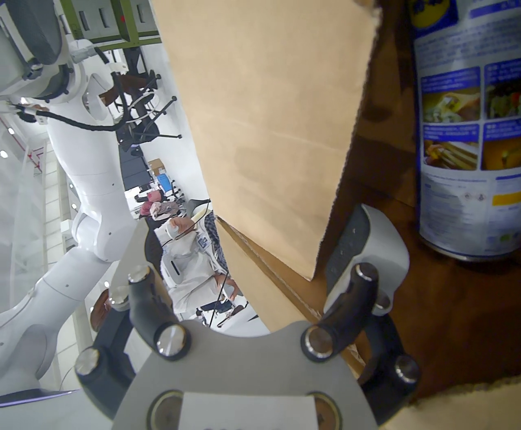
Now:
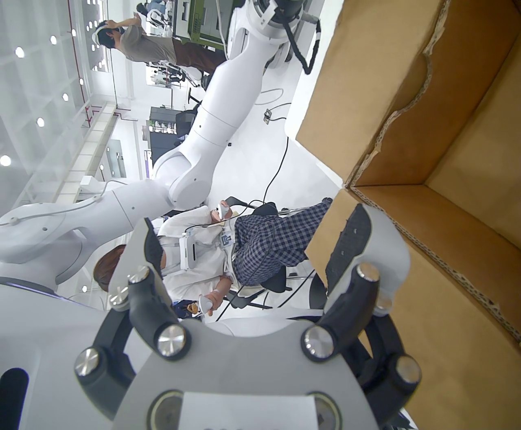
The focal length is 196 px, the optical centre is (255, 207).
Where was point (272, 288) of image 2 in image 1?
hidden
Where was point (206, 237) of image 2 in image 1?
[183, 248]
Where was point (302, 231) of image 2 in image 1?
hidden
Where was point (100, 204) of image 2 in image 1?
[36, 297]
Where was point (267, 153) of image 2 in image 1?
hidden
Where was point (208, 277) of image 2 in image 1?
[201, 282]
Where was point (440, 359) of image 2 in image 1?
hidden
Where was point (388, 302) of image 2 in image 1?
on the gripper
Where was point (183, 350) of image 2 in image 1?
on the gripper
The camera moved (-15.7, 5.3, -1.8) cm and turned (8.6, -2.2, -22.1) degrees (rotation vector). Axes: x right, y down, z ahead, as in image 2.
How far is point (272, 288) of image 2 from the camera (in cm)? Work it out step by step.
In image 1: hidden, so can't triangulate
Depth by eye ≈ 99.3 cm
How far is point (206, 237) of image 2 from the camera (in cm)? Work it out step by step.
In image 1: (183, 248)
Lens distortion: small
Without the rotation = (183, 248) rotated by (-8.6, 2.2, 22.1) degrees = (173, 248)
Disparity in x = 173 - 206 = -33 px
Pixels from centre = 173 - 255 = -82 px
Depth = (focal length * move right - pixels from centre * move ahead) / disparity = (196 * (-15.7) - (-82) * (-1.8)) / (-33) = (-3077.2 - 147.6) / (-33) = -3224.8 / (-33) = 97.7 cm
